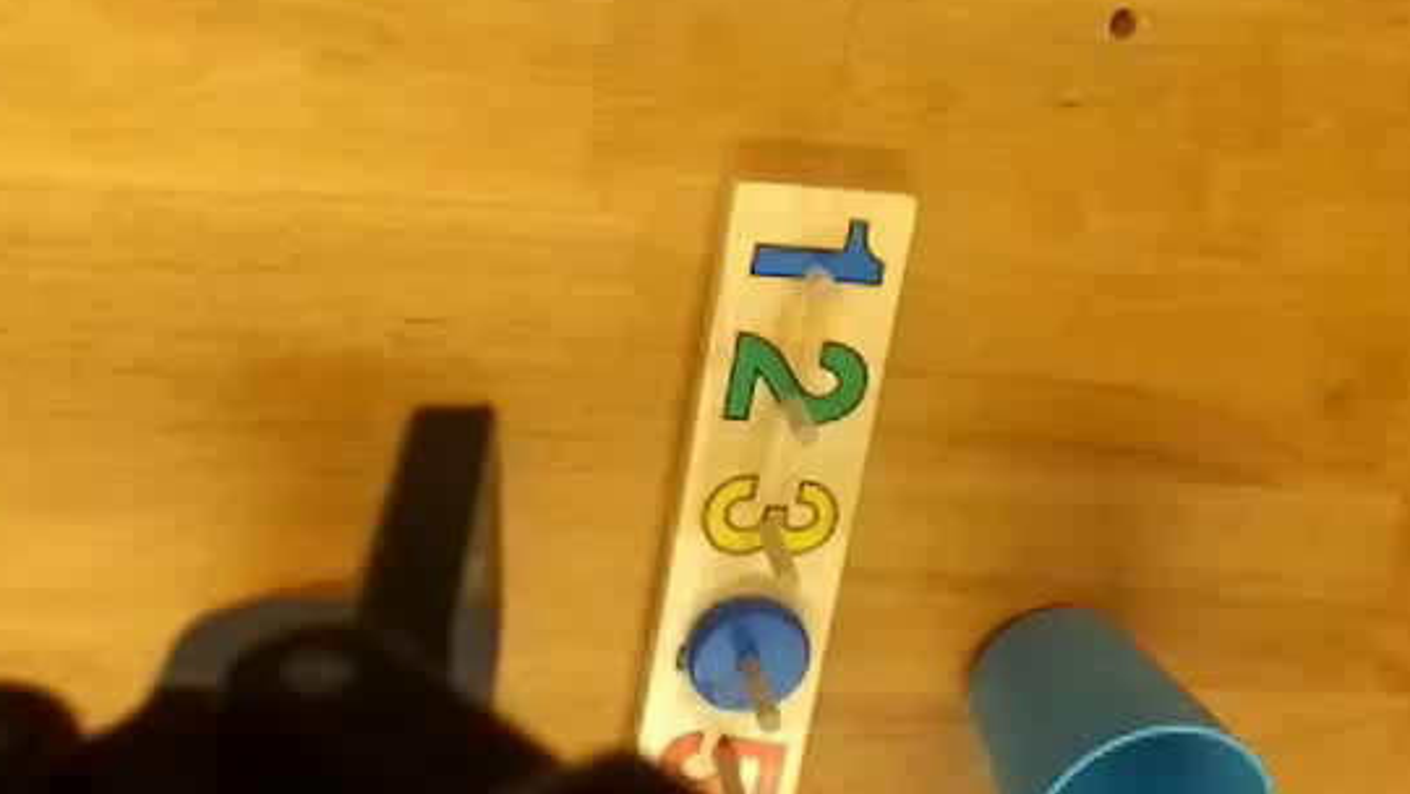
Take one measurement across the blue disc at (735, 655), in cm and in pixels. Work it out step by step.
True span ≈ 4.0 cm
Opposite edges: (677, 655), (810, 655)
Apparent span = 810 - 677 = 133 px
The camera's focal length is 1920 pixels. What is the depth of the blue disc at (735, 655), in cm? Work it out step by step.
Depth = focal length · true span / apparent span = 1920 · 4.0 / 133 = 57.7 cm
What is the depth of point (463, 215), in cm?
53.4
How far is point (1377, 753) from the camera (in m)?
0.653
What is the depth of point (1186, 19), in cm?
54.8
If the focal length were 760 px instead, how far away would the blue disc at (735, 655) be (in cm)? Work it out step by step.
Depth = focal length · true span / apparent span = 760 · 4.0 / 133 = 22.9 cm
